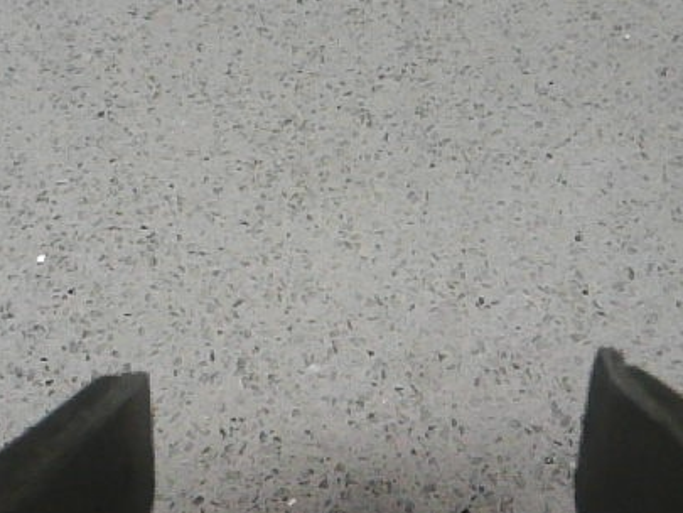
Question: What is the distance between the camera and point (250,375)? No need to be exact.
Answer: approximately 25 centimeters

Question: For my depth test, please say which of point (184,449) and point (58,166) is the farther object.
Answer: point (58,166)

Question: Checking: how far is point (265,113) from point (184,449)? No need to be exact.
Answer: approximately 12 centimeters

Question: how far apart point (478,372) and point (250,375)
No need to be exact.
Answer: approximately 7 centimeters

Question: Assess if point (265,113) is at a larger distance from the camera than point (164,355).
Answer: yes

Question: What's the distance from my viewpoint to point (118,208)? No need to be exact.
Answer: approximately 28 centimeters

Question: Point (58,166) from point (118,208), distance? No need to be exact.
Answer: approximately 3 centimeters

